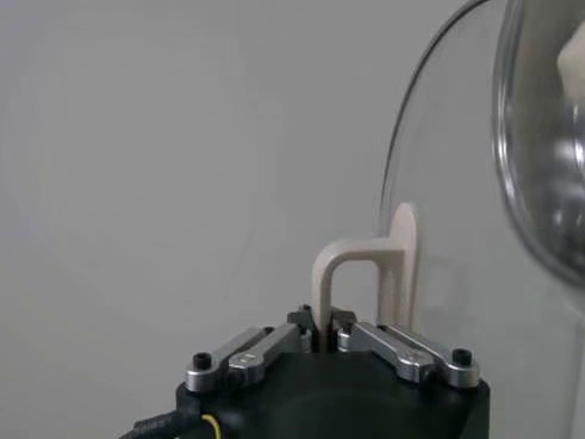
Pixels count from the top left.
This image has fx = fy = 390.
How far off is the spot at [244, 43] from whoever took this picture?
~531 mm.
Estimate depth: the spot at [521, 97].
~353 mm.
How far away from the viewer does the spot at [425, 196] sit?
~544 mm.
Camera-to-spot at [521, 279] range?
~551 mm.
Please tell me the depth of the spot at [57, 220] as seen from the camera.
~593 mm.
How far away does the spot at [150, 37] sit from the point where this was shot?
~541 mm.
